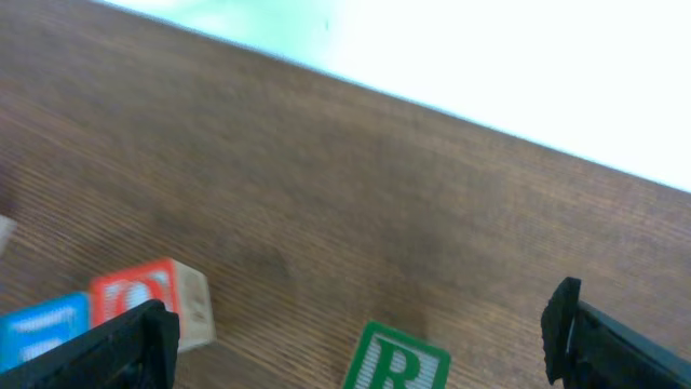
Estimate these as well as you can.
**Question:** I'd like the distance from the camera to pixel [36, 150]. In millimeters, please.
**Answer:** 188

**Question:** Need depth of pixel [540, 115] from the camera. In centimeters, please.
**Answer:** 18.5

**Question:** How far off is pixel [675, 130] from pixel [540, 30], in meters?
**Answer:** 0.084

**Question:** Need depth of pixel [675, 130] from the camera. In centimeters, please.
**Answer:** 17.7

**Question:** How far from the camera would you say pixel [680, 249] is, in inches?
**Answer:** 6.1

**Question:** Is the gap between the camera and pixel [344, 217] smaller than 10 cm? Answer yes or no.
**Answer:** No.

